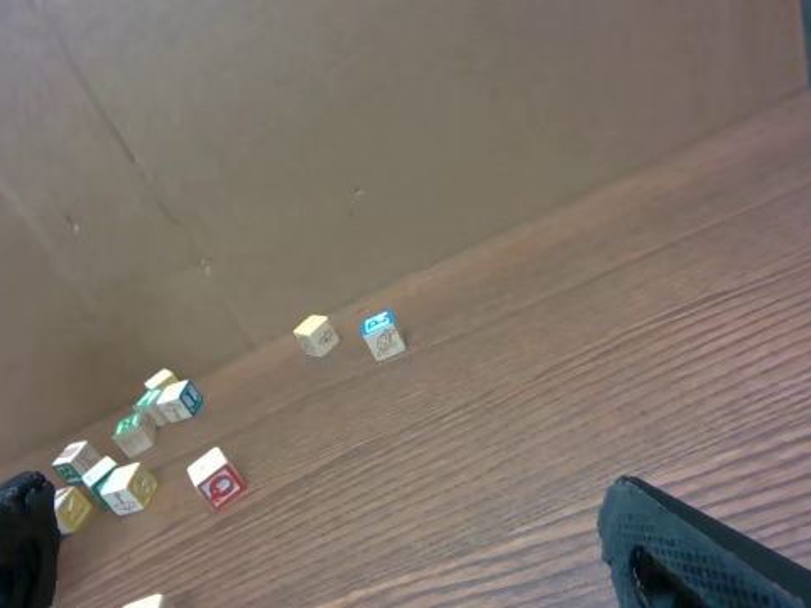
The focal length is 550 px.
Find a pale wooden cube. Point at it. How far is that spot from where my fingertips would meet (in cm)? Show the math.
Where the fingertips would meet: pixel (340, 502), depth ≈ 9.5 cm
Pale wooden cube: pixel (382, 336), depth ≈ 49.3 cm
Ahead = object depth - fingertip depth = 49.3 - 9.5 = 39.8 cm
Right of the fingertips ≈ 3.7 cm
Down from the fingertips ≈ -0.3 cm
Straight-line distance = √(ahead² + right² + down²) = √(39.8² + 3.7² + (-0.3)²) = 40.0 cm
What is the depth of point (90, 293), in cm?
63.4
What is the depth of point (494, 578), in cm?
27.3
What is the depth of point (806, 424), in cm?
26.5
